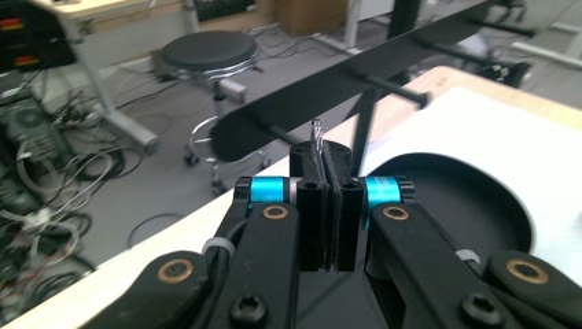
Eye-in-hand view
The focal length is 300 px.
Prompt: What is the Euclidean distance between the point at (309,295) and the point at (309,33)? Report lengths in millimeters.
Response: Around 2551 mm.

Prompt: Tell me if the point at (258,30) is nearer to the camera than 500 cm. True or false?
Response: True.

